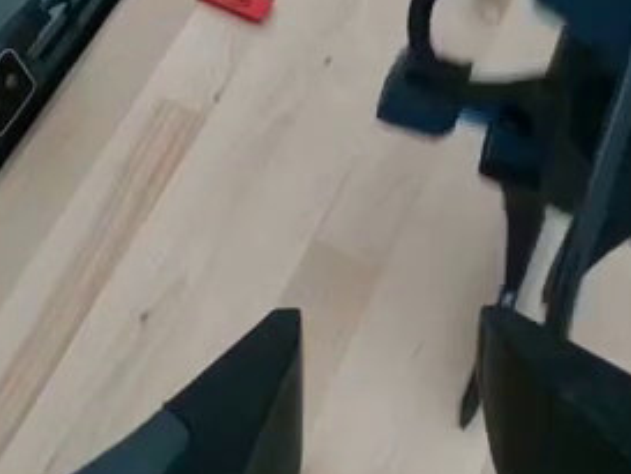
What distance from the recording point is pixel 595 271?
1.475 feet

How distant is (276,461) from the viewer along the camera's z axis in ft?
0.260

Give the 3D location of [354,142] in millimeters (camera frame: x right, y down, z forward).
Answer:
(25, -60, 473)

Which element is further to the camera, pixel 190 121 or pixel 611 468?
pixel 190 121

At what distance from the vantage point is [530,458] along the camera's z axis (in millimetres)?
93

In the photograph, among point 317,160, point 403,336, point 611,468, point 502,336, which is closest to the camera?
point 611,468

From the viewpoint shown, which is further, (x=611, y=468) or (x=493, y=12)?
(x=493, y=12)

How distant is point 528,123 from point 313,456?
8.49 inches

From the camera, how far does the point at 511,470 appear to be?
0.100m

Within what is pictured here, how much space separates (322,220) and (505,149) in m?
0.167

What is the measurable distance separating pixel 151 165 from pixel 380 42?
17.1cm

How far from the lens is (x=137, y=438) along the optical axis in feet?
0.228

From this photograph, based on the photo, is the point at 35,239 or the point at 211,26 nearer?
the point at 35,239

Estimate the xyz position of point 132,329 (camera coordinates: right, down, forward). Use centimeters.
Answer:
(-10.4, 5.2, 43.1)

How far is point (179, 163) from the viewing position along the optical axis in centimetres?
46.6

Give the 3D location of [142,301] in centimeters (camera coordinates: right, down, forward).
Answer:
(-10.0, 3.7, 43.7)

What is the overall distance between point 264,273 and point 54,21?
219 millimetres

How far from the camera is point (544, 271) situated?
0.441 metres

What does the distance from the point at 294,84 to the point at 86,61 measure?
136 millimetres

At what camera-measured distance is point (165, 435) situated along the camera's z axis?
2.72 inches

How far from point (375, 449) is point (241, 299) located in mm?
113

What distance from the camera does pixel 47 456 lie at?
0.408 meters

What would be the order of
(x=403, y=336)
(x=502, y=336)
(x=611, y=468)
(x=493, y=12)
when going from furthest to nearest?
(x=493, y=12) → (x=403, y=336) → (x=502, y=336) → (x=611, y=468)
